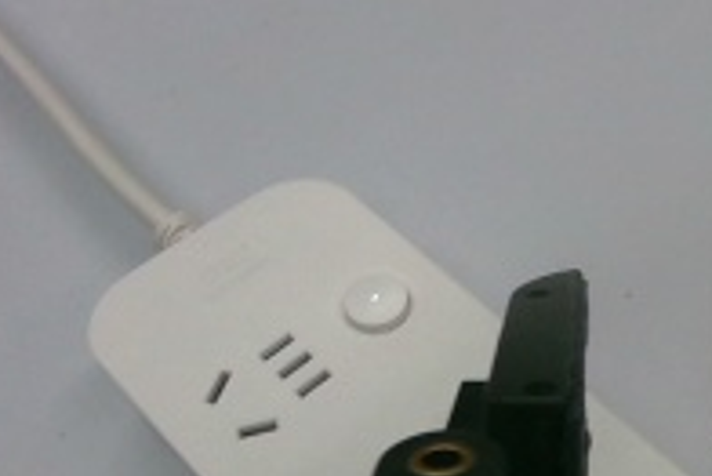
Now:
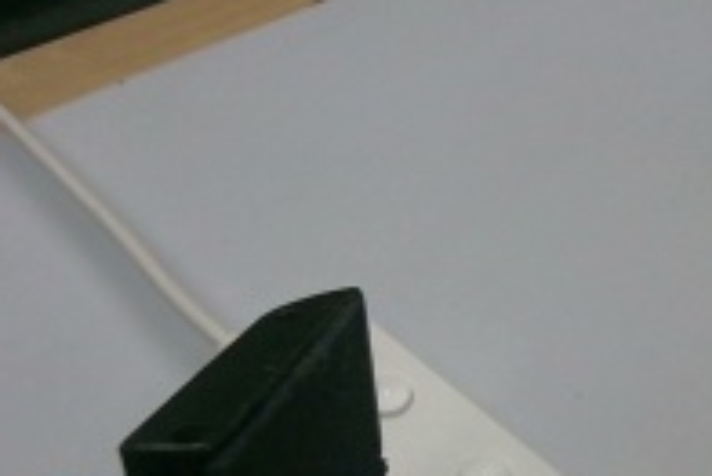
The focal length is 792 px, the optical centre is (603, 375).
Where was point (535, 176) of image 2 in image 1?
[567, 4]
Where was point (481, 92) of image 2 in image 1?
out of view
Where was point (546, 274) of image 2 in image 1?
[583, 133]
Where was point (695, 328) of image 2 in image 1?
out of view
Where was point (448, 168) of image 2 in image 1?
out of view
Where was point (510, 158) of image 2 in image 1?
out of view
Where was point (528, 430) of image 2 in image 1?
hidden
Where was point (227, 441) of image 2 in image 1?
on the gripper
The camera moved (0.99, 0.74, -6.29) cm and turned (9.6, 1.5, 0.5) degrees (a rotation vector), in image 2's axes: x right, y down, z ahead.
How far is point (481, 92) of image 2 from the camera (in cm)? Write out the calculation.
In image 1: out of view, so can't triangulate
Depth ≈ 41.1 cm
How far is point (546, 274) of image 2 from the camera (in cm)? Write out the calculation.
In image 1: (583, 133)
Lens distortion: small
Without the rotation = (583, 133) rotated by (-9.6, -1.5, -0.5) degrees = (562, 272)
Shift in x = 562 - 546 = 16 px
Pixels from centre = 562 - 603 = -41 px
Depth = (focal length * move right - pixels from centre * move ahead) / shift = (792 * 0.99 - (-41) * (-6.29)) / 16 = (784.08 - 257.89) / 16 = 526.19 / 16 = 32.9 cm
